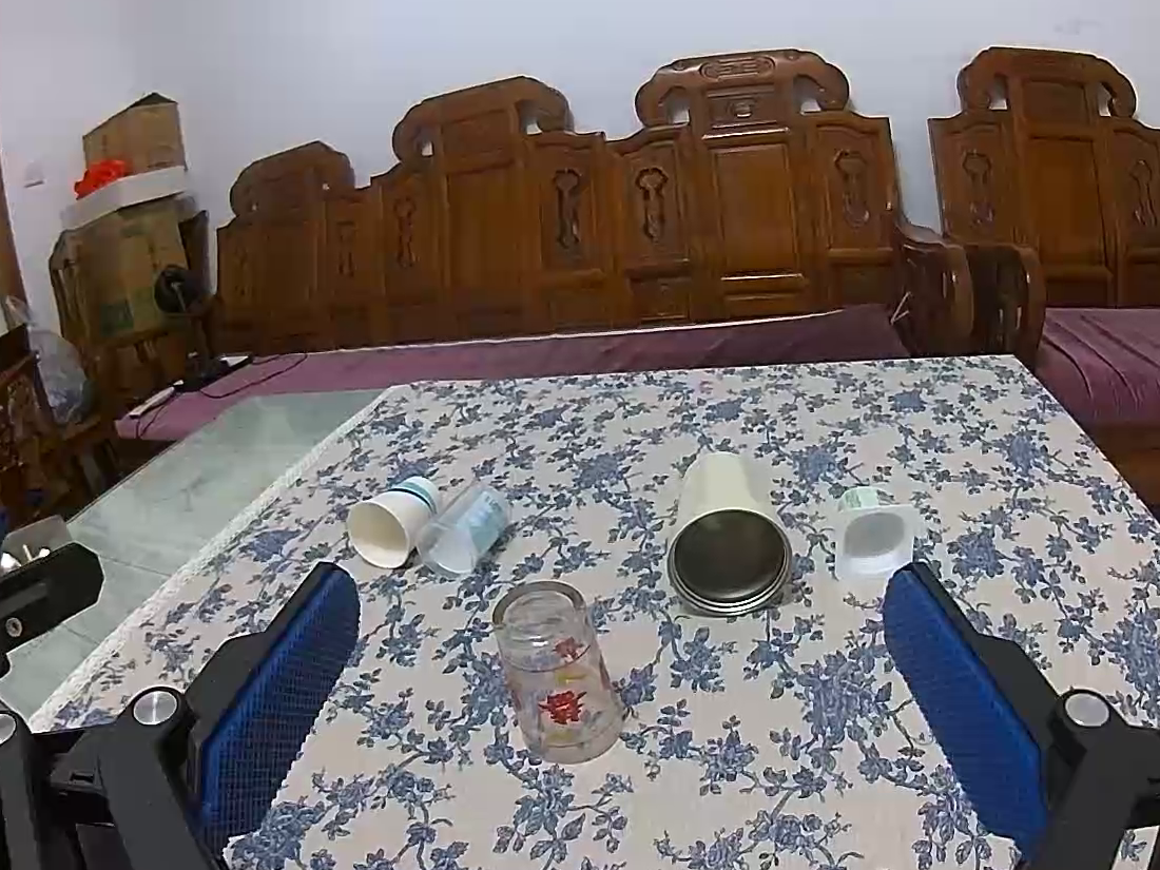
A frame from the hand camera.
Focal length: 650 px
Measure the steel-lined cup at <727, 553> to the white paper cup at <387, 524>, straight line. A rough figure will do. 31 cm.
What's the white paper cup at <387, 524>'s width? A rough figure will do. 6 cm.
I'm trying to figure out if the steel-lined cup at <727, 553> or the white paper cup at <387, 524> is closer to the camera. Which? The steel-lined cup.
